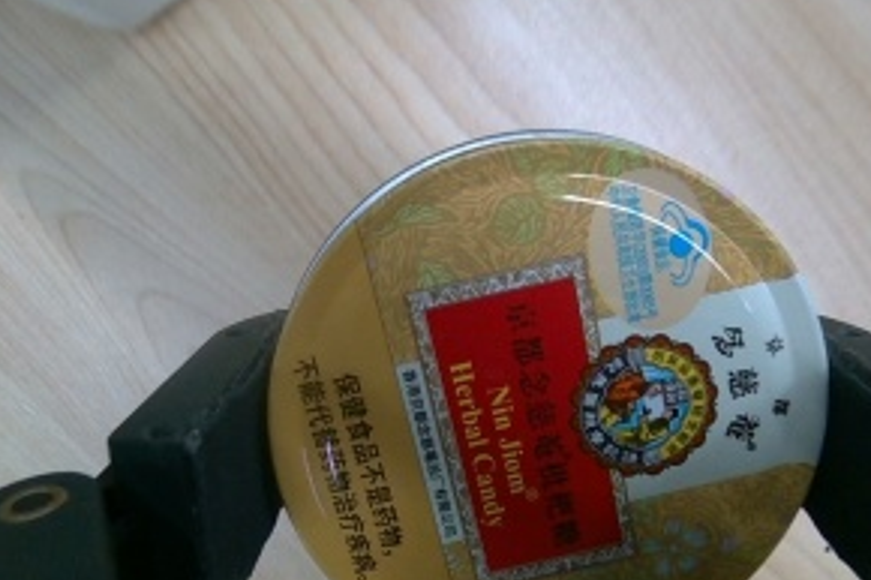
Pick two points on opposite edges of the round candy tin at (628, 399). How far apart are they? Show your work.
Actual span ≈ 5.9 cm
Endpoints: (271, 399), (824, 399)
Apparent span = 824 − 271 = 553 px
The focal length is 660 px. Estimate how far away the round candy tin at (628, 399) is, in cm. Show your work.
Depth = focal length × actual span / apparent span = 660 × 5.9 / 553 = 7.0 cm
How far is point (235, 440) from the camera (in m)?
0.068
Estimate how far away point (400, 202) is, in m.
0.062
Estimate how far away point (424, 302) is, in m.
0.065
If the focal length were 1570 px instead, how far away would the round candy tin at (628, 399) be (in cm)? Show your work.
Depth = focal length × actual span / apparent span = 1570 × 5.9 / 553 = 16.8 cm
